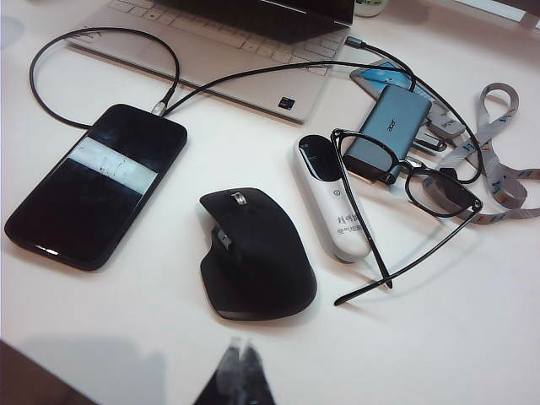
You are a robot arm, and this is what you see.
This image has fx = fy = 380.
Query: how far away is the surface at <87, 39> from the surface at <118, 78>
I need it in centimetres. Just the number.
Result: 7.2
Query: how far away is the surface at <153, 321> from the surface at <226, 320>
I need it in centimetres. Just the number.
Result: 5.1
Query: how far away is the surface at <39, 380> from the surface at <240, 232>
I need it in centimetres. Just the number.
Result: 15.7
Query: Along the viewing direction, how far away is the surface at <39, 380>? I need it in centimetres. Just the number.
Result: 24.3
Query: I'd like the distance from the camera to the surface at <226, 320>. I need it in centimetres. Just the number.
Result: 27.7
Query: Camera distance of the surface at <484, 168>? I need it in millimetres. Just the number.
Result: 391
